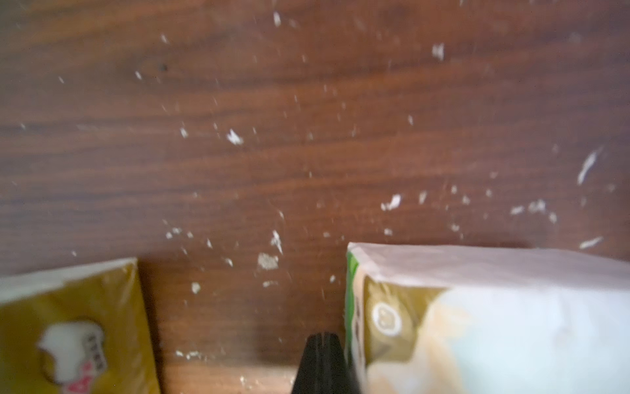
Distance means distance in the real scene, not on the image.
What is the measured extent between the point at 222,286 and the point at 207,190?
42 millimetres

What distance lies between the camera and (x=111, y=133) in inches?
3.95

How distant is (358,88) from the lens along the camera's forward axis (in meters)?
0.096

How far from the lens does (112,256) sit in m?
0.105

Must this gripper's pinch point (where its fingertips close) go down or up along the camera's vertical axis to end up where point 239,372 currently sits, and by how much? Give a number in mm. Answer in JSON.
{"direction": "down", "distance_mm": 22}

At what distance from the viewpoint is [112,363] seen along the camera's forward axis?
0.089 metres

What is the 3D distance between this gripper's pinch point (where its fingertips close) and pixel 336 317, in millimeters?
14

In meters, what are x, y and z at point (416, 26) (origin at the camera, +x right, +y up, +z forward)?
(0.043, 0.073, 0.093)

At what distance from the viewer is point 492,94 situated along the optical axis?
0.308 ft

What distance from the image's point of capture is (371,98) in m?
0.096

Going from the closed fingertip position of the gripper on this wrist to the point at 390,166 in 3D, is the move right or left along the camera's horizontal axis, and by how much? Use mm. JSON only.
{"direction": "right", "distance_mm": 33}

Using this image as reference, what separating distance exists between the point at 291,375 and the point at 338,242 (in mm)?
65

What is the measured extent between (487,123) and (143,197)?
0.156 metres

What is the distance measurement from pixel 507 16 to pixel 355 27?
6.2 cm

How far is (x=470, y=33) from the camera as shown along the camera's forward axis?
0.092m

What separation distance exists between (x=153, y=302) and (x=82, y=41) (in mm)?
115

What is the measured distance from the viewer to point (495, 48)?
0.093 m

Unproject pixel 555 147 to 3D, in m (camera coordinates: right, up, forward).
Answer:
(0.104, 0.026, 0.095)

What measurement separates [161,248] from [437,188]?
0.129 m

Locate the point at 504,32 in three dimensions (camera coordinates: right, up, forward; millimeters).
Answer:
(79, 70, 92)

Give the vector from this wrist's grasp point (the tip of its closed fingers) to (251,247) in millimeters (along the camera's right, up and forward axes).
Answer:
(-29, 35, 7)

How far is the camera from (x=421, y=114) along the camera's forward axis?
9.6 centimetres
